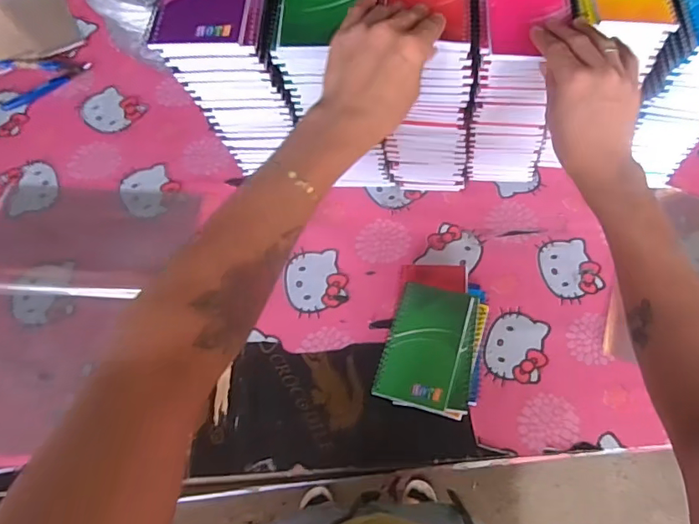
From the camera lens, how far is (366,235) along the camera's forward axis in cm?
65.4

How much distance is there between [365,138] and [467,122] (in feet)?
0.671

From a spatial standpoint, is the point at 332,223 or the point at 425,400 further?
the point at 332,223

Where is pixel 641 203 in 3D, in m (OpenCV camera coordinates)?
(0.230, -0.045, 0.360)

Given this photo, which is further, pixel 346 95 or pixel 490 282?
pixel 490 282

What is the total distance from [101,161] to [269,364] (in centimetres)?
37.7

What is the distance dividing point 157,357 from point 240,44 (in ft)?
0.955

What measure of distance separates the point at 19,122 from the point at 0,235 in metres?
0.192

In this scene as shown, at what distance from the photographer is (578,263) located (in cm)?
60.0

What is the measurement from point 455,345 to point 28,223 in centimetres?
57.5

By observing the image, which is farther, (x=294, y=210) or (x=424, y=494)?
(x=424, y=494)

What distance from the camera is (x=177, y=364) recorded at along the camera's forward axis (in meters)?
0.326

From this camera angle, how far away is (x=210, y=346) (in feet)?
1.156

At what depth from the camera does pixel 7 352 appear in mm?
669

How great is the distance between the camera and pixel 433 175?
0.636 meters

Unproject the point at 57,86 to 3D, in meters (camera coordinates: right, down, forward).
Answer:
(-0.429, -0.268, 0.842)

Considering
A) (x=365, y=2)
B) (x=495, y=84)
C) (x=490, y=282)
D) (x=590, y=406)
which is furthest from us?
(x=490, y=282)

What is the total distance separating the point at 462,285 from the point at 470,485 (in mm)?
951

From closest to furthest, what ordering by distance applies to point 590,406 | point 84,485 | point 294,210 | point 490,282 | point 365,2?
point 84,485 → point 294,210 → point 365,2 → point 590,406 → point 490,282

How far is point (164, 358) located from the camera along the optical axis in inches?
12.58

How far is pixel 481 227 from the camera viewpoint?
2.094ft

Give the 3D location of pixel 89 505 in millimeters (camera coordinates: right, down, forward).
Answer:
(-114, 110, 260)

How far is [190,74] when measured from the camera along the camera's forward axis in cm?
51.2
